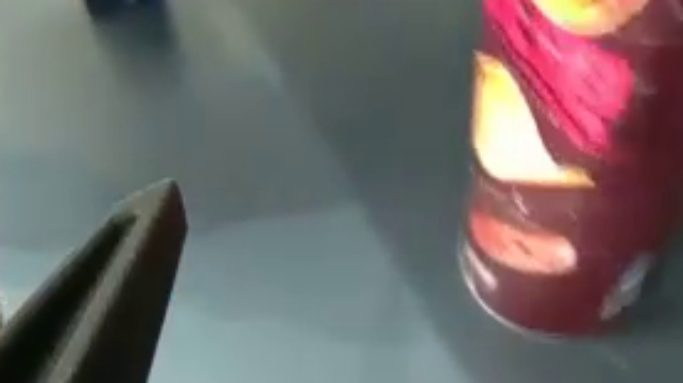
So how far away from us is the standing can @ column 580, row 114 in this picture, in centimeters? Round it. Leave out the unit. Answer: 18
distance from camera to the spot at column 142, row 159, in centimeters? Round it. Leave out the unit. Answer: 33
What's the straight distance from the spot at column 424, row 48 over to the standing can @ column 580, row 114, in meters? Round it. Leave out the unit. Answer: 0.19
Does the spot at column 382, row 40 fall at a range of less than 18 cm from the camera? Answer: no
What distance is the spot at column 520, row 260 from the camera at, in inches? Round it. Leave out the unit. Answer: 9
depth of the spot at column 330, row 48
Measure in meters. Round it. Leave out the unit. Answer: 0.36
